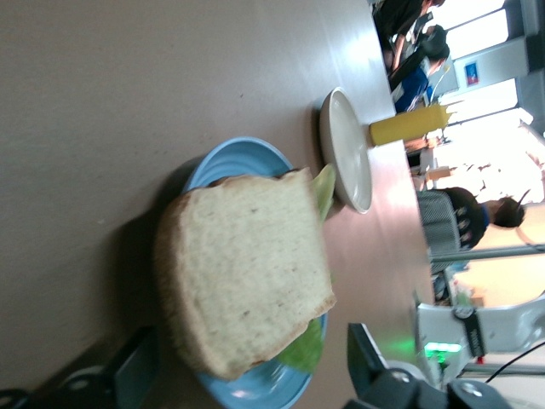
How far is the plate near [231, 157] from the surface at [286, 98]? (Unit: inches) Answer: 7.1 inches
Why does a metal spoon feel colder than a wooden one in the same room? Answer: Metal conducts heat away from your hand faster than wood does.
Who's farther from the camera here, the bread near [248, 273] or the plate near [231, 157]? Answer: the plate
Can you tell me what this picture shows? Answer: A sideways view of a grey table holding a sandwich on a blue plate, a pale dish and a yellow bottle, with robot equipment and people in the background.
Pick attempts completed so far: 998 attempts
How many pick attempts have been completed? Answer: So far, 998 attempts have been completed.
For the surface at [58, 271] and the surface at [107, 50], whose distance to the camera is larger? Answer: the surface at [107, 50]
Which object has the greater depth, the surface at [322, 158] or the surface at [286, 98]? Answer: the surface at [322, 158]
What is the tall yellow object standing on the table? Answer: A squeeze bottle
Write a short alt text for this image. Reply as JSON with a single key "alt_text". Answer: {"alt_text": "A sandwich with green leaves on a blue plate, on a table with a robot arm nearby"}
